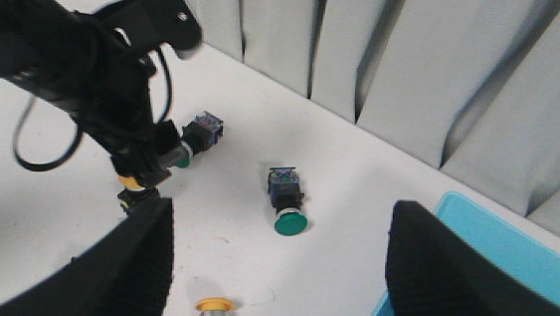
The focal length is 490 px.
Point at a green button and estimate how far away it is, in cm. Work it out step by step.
Position in the image: (292, 222)
Opposite edges: (275, 224), (306, 224)
Apparent span = 306 - 275 = 31 px
Actual span ≈ 3.6 cm
Distance from the camera = focal length * actual span / apparent span = 490 * 3.6 / 31 = 56.9 cm
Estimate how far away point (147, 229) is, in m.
0.094
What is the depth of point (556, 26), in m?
0.433
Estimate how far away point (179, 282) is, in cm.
51.8
